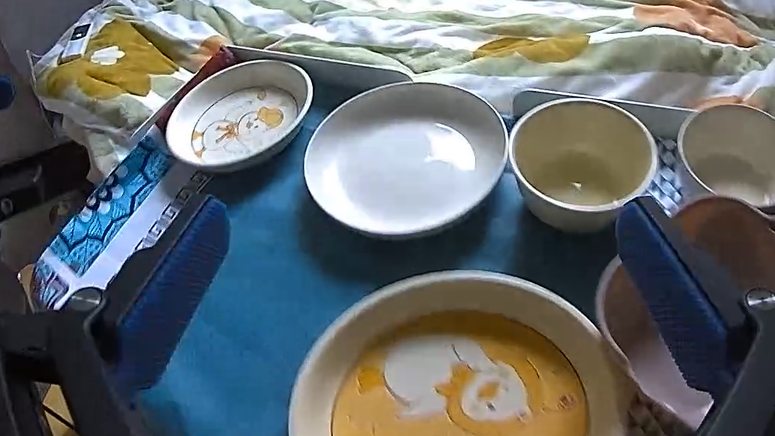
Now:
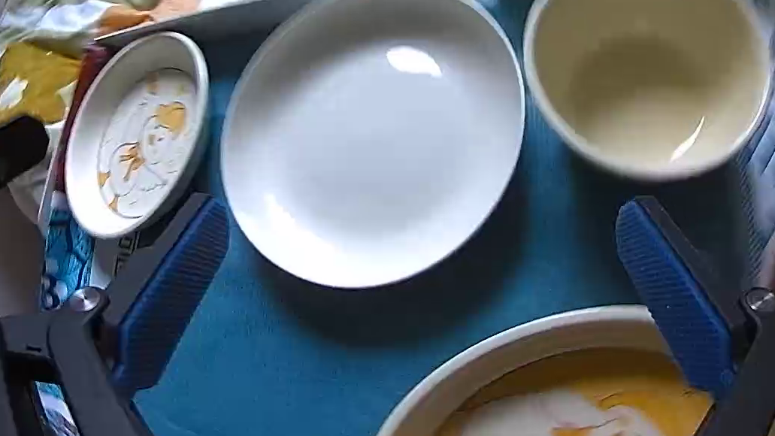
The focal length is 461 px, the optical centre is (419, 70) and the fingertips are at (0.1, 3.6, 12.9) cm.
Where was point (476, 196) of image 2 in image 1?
[457, 206]
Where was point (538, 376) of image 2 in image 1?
[457, 324]
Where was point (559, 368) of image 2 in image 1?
[473, 322]
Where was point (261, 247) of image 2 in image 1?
[314, 195]
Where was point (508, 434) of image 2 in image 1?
[422, 358]
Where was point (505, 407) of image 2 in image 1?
[428, 339]
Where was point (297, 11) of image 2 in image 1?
[387, 84]
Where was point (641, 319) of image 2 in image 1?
[544, 297]
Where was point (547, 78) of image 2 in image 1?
[520, 156]
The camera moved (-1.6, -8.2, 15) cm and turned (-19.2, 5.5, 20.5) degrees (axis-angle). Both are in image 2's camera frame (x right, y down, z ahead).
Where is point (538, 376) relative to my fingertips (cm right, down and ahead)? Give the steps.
Same point in image 1: (457, 324)
Lens distortion: too large to triangulate
Depth by eye ≈ 17.3 cm
Right of the camera ≈ 5.5 cm
Down from the camera ≈ 14.1 cm
From the fingertips = (right, down, depth) - fingertips = (5.5, 14.1, 17.3) - (0.1, 3.6, 12.9) = (5.4, 10.5, 4.4) cm
If I closed now, would that point be between the fingertips? no
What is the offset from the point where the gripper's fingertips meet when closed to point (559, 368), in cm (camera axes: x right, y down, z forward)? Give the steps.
Same point in image 1: (473, 322)
Lens distortion: too large to triangulate
Depth by eye ≈ 17.3 cm
Right of the camera ≈ 6.5 cm
Down from the camera ≈ 13.8 cm
From the fingertips = (right, down, depth) - fingertips = (6.5, 13.8, 17.3) - (0.1, 3.6, 12.9) = (6.4, 10.2, 4.4) cm
If I closed now, would that point be between the fingertips? no
